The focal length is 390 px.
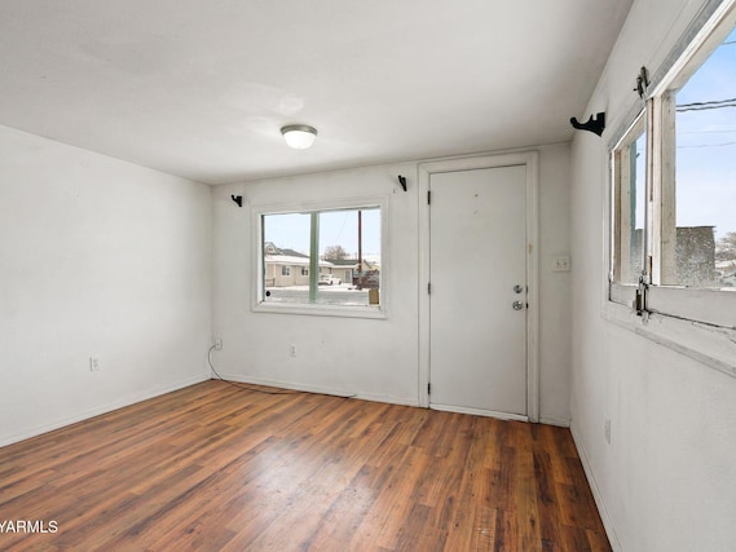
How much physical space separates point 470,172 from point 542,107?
3.26 feet

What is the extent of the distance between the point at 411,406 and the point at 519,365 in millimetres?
1048

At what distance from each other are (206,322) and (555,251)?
3.83m

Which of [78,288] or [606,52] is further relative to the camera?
[78,288]

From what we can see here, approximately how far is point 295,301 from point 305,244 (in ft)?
2.14

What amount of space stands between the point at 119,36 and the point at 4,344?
244 centimetres

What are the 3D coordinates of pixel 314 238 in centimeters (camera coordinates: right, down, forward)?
(-59, -41, 423)

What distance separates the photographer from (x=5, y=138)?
277 cm

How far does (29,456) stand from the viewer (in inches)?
102

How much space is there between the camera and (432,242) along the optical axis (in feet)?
11.9

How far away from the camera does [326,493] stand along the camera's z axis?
2.19m

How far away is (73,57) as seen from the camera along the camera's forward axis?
1893 millimetres

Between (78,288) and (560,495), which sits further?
(78,288)

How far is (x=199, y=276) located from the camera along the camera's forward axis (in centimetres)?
451

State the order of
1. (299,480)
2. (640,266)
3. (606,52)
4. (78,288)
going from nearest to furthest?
(640,266) < (606,52) < (299,480) < (78,288)

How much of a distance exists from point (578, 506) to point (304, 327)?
112 inches

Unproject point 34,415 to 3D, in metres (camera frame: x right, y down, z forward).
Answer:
(-2.59, 1.08, 2.93)

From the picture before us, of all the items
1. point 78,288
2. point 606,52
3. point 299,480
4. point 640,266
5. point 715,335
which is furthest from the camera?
point 78,288

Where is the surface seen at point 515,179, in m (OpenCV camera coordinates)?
(1.27, -0.84, 3.38)

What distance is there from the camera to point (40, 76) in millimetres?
2077

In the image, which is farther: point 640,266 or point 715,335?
point 640,266

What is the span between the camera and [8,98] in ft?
7.64

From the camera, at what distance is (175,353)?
4.18m
